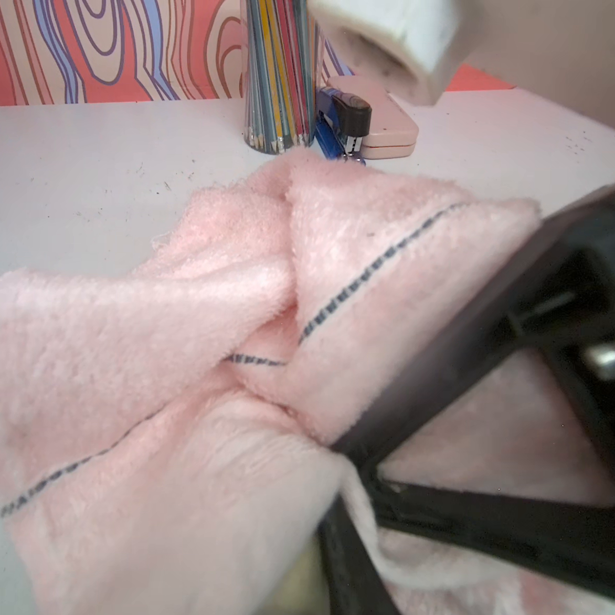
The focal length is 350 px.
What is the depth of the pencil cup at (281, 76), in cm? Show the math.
Actual span ≈ 7.4 cm
Edges: (243, 77), (314, 76)
Apparent span = sqrt((314 - 243)^2 + (77 - 76)^2) = 71 px
Distance from the camera = focal length * actual span / apparent span = 350 * 7.4 / 71 = 36.5 cm
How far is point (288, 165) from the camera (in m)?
0.115
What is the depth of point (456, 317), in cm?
7.2
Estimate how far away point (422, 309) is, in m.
0.075
